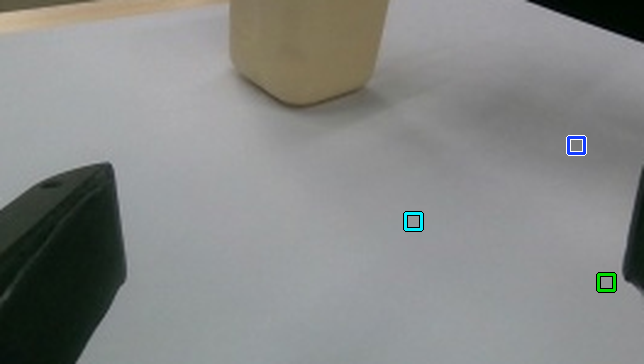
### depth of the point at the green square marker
Roughly 25.1cm

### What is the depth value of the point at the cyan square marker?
Roughly 26.9cm

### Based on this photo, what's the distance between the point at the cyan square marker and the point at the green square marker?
Roughly 9.3cm

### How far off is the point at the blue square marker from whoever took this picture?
Roughly 35.4cm

